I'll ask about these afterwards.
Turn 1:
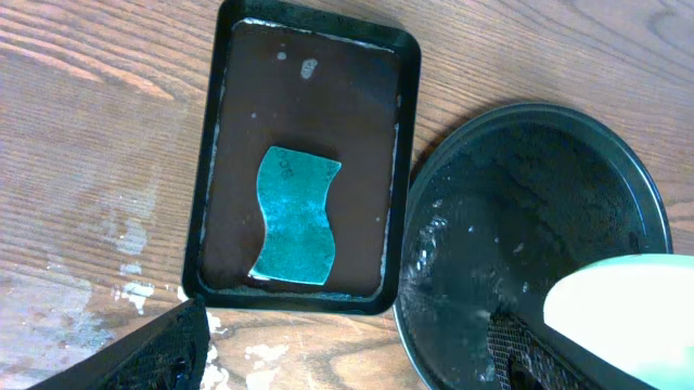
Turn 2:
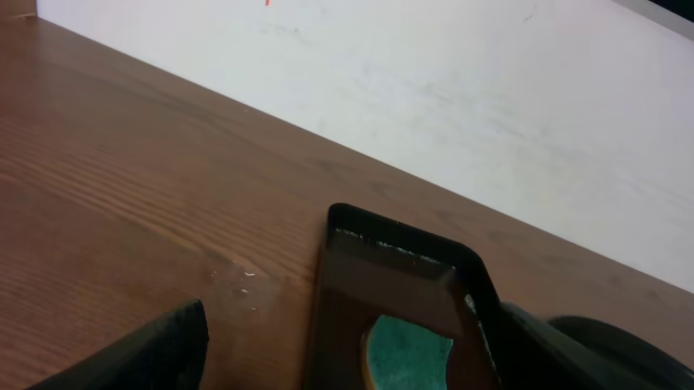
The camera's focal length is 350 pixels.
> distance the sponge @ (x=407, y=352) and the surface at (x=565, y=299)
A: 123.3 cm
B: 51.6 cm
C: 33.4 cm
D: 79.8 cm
C: 33.4 cm
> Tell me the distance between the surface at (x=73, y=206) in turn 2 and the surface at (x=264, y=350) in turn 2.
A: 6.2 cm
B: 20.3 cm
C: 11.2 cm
B: 20.3 cm
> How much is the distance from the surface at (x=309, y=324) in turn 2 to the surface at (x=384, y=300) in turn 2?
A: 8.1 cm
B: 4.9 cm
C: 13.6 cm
A: 8.1 cm
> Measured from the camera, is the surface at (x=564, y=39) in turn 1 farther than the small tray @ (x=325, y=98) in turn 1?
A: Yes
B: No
A: Yes
